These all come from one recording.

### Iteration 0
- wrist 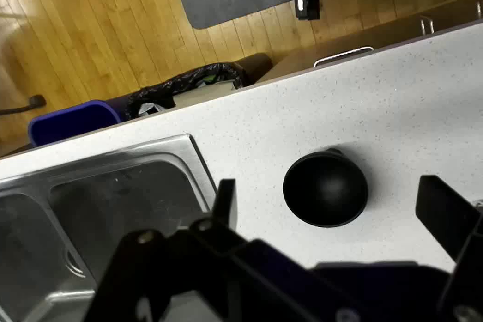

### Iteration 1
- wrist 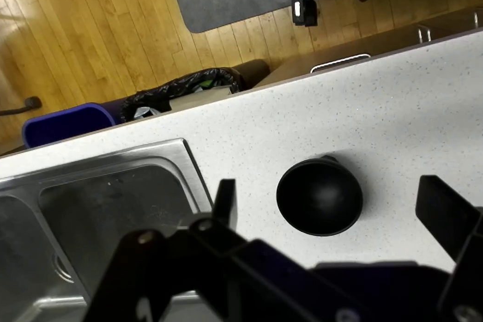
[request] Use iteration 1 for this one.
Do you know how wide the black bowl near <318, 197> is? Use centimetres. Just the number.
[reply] 12.4
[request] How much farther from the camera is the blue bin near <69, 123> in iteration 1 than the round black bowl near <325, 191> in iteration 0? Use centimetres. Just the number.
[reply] 59.3
